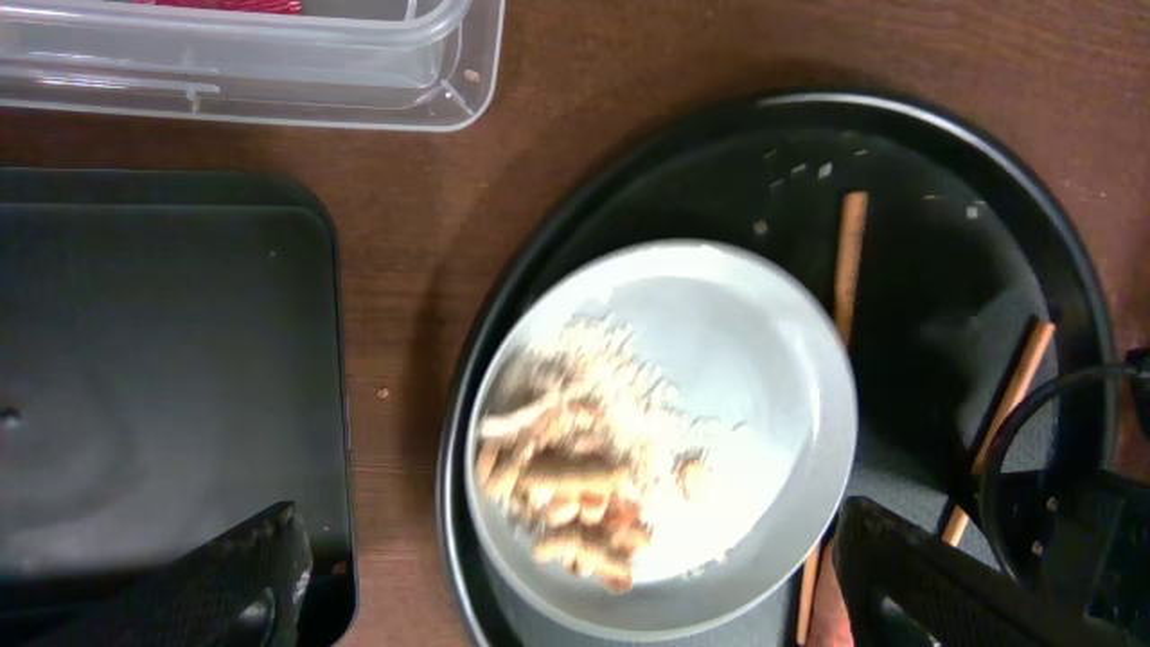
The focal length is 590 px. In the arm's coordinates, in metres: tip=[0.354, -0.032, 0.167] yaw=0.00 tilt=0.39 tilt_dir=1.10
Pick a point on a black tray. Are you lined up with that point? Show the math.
Black tray: pixel (173, 353)
Going straight down, the gripper lands at: (505, 365)
Error right in the picture ~ -0.135 m
Error up in the picture ~ 0.004 m
Picture right, in the arm's axes = (cos(yaw), sin(yaw)) = (cos(0.00), sin(0.00)) = (1.000, 0.000)
Picture up, in the arm's axes = (-sin(yaw), cos(yaw)) = (0.000, 1.000)
Move = error right * picture right + error up * picture up = -0.135 * (1.000, 0.000) + 0.004 * (0.000, 1.000) = (-0.135, 0.004) m
New position = tip + move = (0.354, -0.032) + (-0.135, 0.004) = (0.219, -0.028) m
Distance to move = sqrt((-0.135)**2 + 0.004**2) = 0.135 m
Lined up (within 0.02 m)? 0.135 >= 0.02, so no
